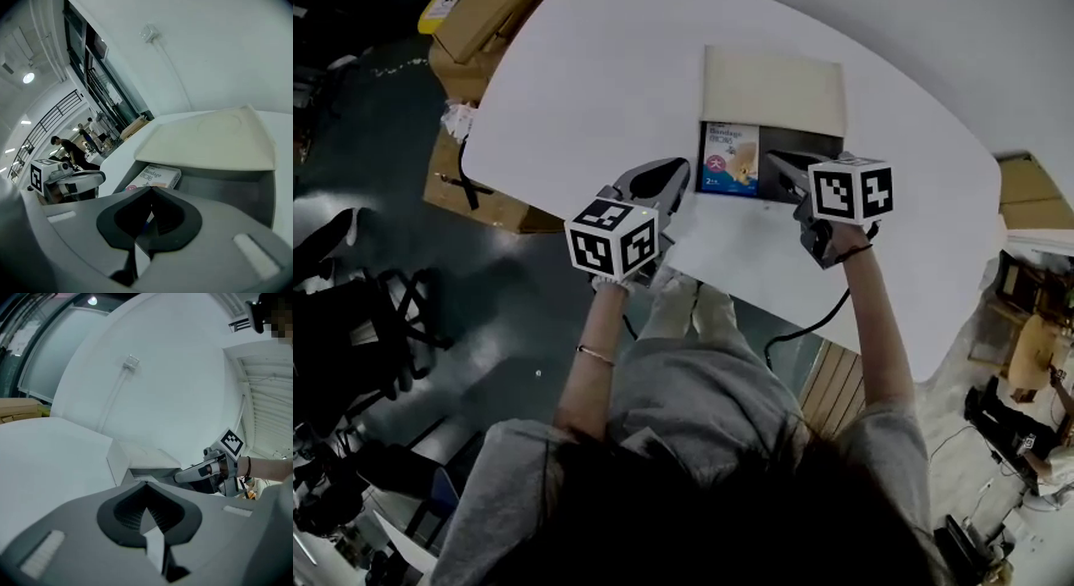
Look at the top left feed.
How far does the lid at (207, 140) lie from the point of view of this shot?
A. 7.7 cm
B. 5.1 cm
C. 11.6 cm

C

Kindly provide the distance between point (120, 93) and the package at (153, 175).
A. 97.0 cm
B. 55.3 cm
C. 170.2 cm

C

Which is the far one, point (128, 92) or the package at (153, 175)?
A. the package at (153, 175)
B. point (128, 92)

B

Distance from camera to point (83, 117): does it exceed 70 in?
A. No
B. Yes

B

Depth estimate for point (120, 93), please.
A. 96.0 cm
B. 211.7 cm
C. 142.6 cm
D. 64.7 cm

C

